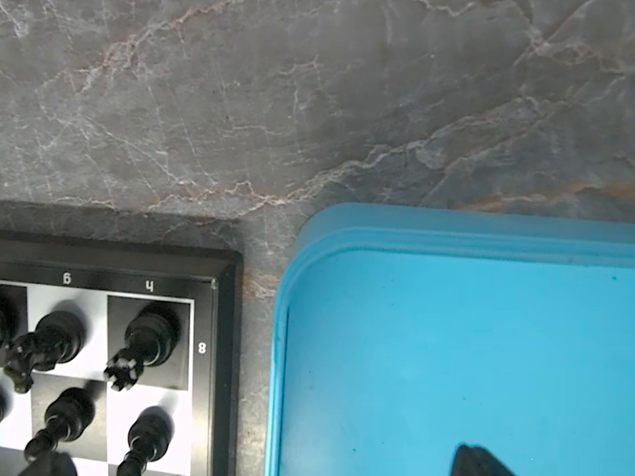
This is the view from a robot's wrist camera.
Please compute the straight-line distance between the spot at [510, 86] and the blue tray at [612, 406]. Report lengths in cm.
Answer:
roughly 11.0 cm
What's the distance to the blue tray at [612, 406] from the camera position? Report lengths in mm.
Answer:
roughly 175 mm
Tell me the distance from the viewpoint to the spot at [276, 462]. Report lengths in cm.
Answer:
roughly 12.3 cm
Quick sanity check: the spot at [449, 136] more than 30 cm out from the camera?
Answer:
nope
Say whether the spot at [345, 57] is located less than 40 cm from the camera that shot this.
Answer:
yep
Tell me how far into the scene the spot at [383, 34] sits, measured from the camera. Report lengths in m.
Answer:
roughly 0.155 m
